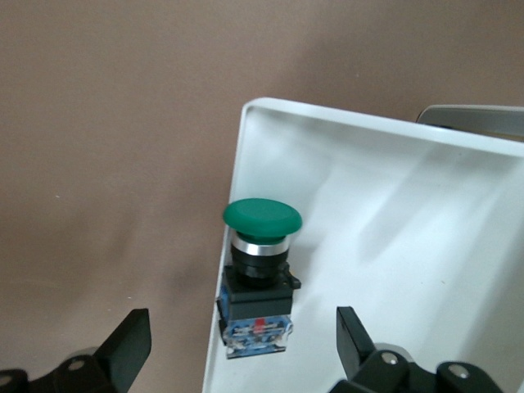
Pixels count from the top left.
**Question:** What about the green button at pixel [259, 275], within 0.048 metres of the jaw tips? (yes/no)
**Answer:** yes

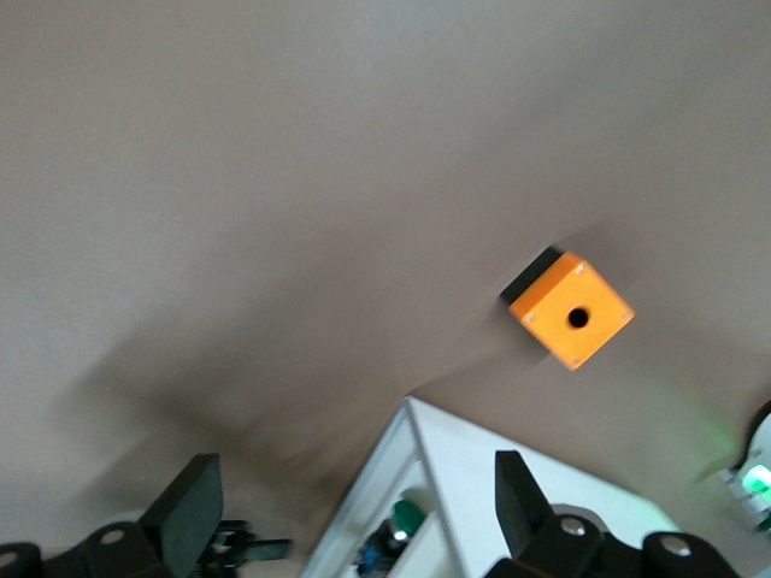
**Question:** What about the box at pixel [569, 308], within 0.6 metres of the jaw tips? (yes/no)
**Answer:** yes

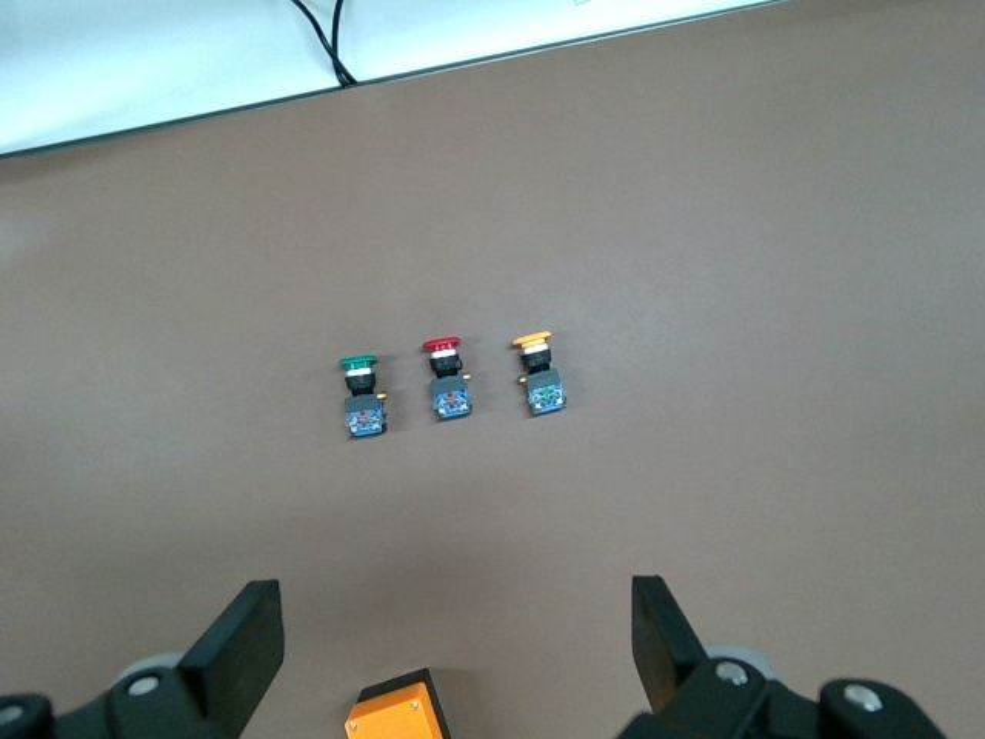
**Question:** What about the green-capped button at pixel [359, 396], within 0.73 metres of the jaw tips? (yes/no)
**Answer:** yes

